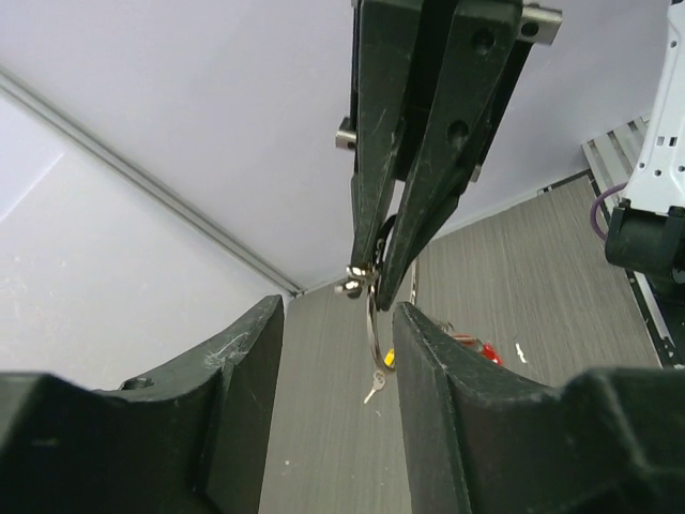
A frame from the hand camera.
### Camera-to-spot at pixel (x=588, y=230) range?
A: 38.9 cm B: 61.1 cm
B: 61.1 cm

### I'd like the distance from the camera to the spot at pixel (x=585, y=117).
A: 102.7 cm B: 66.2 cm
B: 66.2 cm

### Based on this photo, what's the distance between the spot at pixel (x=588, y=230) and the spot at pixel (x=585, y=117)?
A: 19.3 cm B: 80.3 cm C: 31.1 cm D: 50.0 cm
A: 19.3 cm

